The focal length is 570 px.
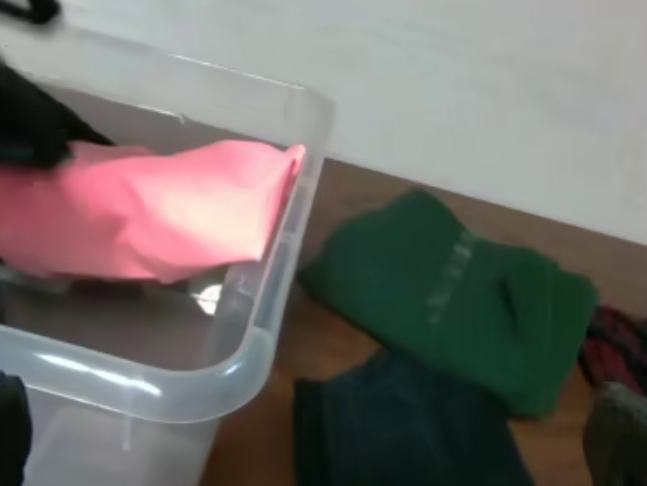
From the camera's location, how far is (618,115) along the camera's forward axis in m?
0.556

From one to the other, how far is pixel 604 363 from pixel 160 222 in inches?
12.15

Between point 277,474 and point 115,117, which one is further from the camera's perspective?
point 115,117

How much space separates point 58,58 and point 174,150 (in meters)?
0.097

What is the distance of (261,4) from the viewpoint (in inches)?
21.19

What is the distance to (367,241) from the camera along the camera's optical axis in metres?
0.400

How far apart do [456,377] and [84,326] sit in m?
0.215

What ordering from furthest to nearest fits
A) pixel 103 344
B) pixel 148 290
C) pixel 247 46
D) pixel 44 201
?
pixel 247 46, pixel 148 290, pixel 103 344, pixel 44 201

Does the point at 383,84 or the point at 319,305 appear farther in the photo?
the point at 383,84

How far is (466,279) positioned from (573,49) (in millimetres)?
295

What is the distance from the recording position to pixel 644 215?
60.6 centimetres

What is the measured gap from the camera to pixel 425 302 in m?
0.363

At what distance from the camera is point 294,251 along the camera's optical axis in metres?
0.204

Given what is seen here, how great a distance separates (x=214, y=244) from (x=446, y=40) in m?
0.379

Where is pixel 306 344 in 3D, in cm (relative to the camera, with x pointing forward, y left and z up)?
(36.1, 1.1, -6.4)

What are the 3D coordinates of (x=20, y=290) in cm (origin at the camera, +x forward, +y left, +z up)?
(32.8, 17.9, -2.8)

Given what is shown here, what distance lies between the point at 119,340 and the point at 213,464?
92 mm

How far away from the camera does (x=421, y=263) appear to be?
15.07 inches

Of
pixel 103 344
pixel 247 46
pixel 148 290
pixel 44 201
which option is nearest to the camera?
pixel 44 201

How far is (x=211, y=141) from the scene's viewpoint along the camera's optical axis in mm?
378

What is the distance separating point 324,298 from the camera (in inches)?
15.51

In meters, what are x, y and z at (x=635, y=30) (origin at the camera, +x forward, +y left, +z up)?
(0.515, -0.287, 0.195)

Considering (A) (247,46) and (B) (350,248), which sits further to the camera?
(A) (247,46)
